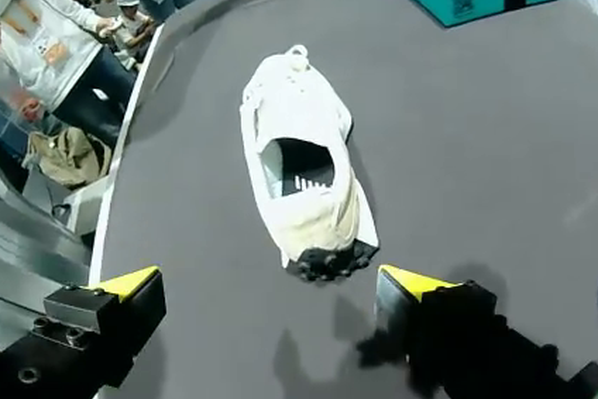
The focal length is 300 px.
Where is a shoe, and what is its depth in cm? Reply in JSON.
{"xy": [296, 121], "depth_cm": 24.8}
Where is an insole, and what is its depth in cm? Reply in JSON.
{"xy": [309, 168], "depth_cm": 28.9}
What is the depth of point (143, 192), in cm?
44.9
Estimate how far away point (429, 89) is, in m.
0.324
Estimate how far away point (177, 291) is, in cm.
32.4
